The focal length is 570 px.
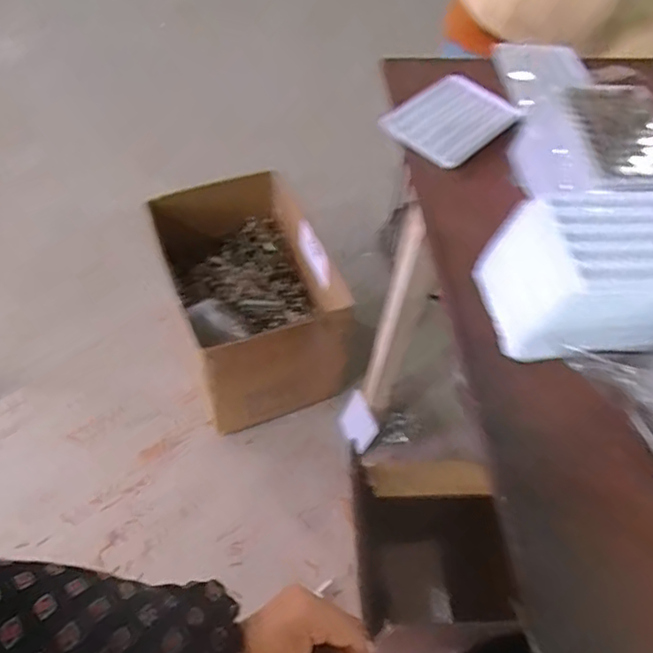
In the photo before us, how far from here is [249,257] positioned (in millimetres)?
1263

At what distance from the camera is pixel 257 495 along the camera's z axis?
1.105 m

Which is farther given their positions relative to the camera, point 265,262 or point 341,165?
point 341,165

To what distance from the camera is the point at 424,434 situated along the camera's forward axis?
3.893 feet

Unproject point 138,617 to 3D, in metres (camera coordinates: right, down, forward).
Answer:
(-0.120, 0.186, 0.367)

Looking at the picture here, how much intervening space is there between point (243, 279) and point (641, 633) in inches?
34.80

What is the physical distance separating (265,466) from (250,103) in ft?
4.127

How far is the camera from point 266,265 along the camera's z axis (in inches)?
47.86

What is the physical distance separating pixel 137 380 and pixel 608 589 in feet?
3.470

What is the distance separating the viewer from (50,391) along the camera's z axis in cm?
121.1

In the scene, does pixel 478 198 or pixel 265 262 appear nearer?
pixel 478 198

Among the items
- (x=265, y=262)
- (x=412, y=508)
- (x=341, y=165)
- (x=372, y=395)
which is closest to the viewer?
(x=412, y=508)

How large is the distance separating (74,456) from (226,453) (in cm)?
29.4

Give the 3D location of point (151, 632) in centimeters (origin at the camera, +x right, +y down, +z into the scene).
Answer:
(-11.2, 19.5, 36.6)

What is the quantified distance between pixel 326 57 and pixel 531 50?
4.659 feet

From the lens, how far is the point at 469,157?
23.24 inches

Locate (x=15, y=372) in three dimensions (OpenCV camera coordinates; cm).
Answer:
(-68.8, 10.3, 126.8)

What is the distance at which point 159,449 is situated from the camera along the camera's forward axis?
45.01 inches

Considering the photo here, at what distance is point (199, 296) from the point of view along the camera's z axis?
1.154m

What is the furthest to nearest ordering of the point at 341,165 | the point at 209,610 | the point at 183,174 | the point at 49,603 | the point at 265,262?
the point at 341,165 > the point at 183,174 > the point at 265,262 > the point at 209,610 > the point at 49,603

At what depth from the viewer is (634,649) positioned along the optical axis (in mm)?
362

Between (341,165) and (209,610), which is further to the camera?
(341,165)

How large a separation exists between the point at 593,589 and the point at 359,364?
83.7 centimetres
